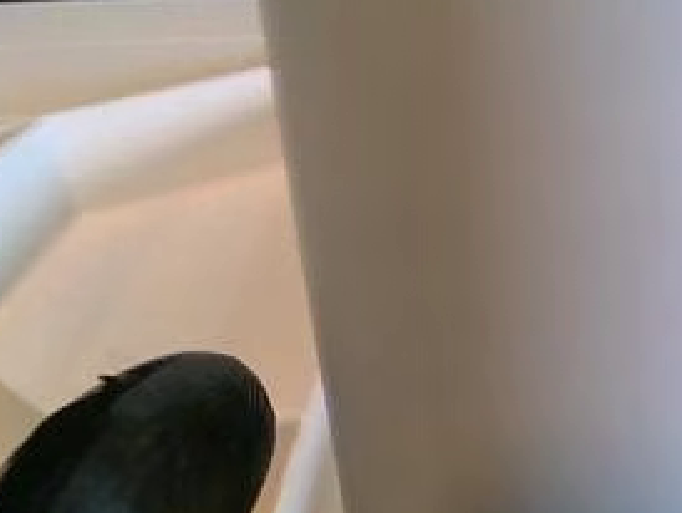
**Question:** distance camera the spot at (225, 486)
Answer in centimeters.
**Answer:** approximately 8.9 cm

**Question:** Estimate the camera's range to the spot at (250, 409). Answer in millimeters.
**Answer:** approximately 100 mm

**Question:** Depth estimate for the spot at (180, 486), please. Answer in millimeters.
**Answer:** approximately 81 mm

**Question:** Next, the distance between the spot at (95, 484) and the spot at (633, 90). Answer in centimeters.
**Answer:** approximately 4.5 cm

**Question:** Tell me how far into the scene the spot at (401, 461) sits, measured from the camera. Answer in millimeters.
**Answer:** approximately 60 mm

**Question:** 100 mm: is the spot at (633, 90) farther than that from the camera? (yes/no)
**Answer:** no

